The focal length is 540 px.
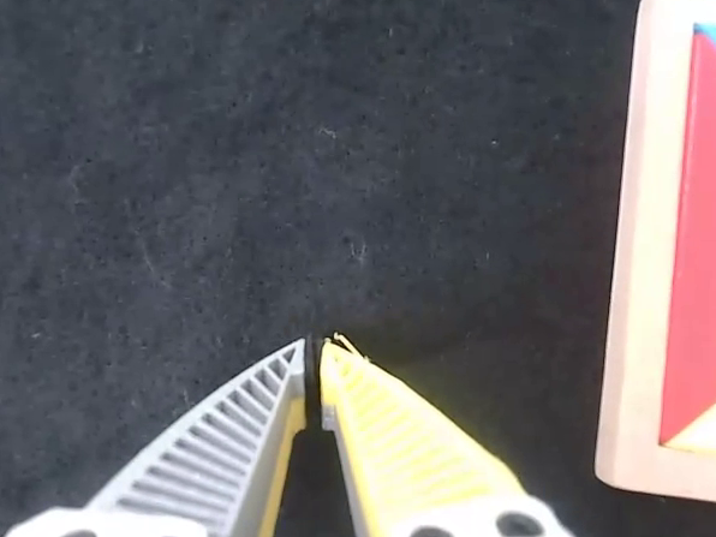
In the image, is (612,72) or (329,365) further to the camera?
(612,72)

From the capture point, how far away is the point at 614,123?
0.456ft

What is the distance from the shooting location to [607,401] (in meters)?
0.134

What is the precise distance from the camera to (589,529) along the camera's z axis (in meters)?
0.135

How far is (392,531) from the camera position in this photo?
0.073m

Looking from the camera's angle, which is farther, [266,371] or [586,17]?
[586,17]

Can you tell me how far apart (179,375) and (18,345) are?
40 millimetres

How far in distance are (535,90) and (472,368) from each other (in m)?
0.071

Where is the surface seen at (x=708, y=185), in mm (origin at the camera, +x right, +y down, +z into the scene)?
(83, -20, 132)

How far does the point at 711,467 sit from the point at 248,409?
4.24 inches

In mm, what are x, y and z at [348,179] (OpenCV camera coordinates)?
(-2, -22, 136)

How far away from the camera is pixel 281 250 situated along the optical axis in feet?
0.440

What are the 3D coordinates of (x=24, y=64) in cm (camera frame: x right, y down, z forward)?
(-8.3, -5.1, 13.3)

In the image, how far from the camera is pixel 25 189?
13.2 centimetres

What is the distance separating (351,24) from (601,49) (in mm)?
63

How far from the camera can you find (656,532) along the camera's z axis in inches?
5.35

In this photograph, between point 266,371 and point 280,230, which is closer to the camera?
point 266,371

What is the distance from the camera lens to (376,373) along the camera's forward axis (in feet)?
0.367

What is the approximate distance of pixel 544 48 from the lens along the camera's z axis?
13.9cm

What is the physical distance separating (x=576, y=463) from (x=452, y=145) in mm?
83

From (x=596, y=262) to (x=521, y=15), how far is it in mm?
65
